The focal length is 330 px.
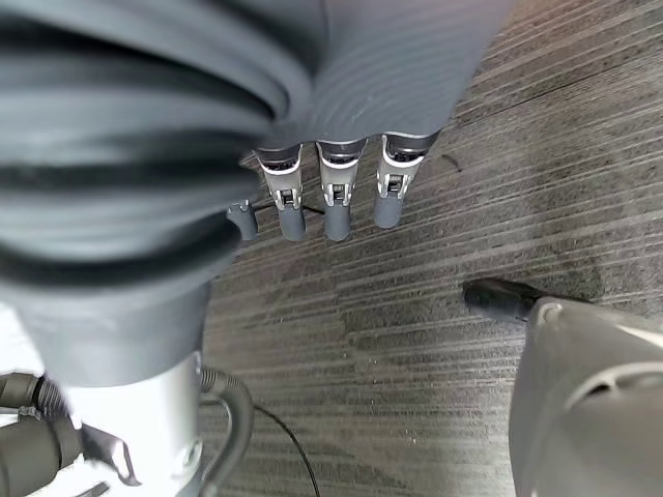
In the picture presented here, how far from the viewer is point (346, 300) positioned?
71.7 centimetres

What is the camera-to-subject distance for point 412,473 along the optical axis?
0.69 meters

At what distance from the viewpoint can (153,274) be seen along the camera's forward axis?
5.5cm

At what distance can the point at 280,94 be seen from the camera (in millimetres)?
66

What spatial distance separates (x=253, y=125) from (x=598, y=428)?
21.0 cm

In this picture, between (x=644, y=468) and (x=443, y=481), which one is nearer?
(x=644, y=468)

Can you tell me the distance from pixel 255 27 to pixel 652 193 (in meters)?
0.66

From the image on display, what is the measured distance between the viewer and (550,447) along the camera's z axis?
0.529ft

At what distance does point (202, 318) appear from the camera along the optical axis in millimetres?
71

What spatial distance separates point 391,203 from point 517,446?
16.4 cm

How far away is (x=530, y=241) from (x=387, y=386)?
0.39 meters

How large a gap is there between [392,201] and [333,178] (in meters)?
0.05

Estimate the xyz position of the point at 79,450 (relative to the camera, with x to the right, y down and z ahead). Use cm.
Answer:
(-26.2, 20.5, 36.0)

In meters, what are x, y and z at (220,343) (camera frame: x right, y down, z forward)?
(-0.265, 0.215, 0.900)

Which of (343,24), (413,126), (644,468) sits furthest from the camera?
(644,468)

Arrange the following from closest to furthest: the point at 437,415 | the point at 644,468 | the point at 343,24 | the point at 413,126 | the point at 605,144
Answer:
the point at 343,24, the point at 413,126, the point at 644,468, the point at 605,144, the point at 437,415

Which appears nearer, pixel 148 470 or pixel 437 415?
pixel 148 470

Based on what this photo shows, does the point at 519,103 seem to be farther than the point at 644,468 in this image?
Yes

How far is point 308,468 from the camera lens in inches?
31.82

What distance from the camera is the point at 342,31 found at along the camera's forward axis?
0.06 m

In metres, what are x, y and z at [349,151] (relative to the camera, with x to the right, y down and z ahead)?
(0.014, -0.049, 0.141)

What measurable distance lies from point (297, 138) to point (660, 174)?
635 mm

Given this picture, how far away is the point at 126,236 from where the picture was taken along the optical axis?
0.166 feet
